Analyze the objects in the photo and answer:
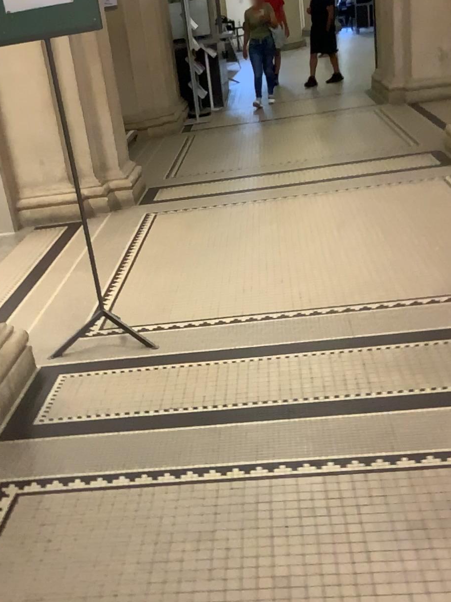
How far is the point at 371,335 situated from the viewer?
3541 millimetres

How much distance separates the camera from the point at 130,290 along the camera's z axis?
452 cm

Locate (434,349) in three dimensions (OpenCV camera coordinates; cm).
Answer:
(87, 21, 333)

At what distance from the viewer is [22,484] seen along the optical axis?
8.96ft

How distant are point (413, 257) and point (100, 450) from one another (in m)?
2.25

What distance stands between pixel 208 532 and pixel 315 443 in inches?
21.9

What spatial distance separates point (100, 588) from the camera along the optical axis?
2151 mm

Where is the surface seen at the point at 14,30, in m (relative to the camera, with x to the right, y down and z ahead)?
(-0.91, -1.16, 3.45)

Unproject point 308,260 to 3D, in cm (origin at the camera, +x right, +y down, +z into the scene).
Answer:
(47, -23, 458)

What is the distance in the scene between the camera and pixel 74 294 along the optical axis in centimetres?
467

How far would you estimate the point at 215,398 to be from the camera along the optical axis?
3.16 meters

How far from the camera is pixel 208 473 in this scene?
2666 millimetres

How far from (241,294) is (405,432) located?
1.73m

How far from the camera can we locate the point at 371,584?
2.03 m

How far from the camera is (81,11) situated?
341cm

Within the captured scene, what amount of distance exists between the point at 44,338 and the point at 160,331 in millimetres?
619
